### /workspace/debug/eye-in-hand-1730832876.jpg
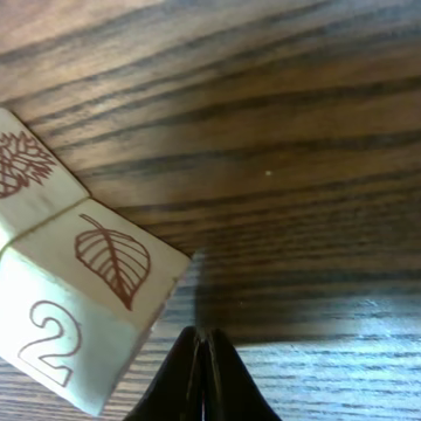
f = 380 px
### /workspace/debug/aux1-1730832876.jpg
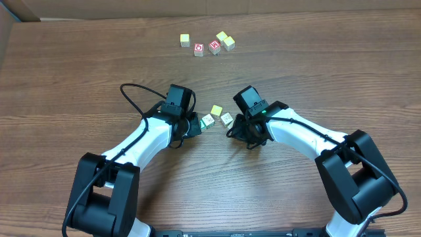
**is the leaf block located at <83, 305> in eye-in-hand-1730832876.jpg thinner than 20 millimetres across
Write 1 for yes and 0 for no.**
0

